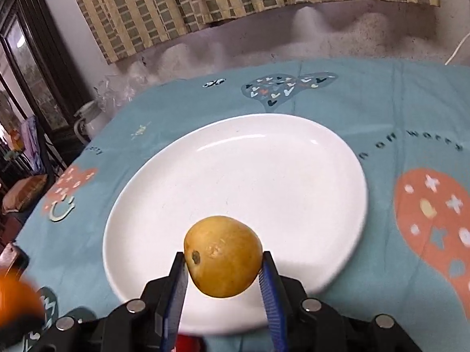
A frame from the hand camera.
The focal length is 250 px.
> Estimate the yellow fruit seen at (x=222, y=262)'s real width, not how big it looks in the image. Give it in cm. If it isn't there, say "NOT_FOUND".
3.5 centimetres.
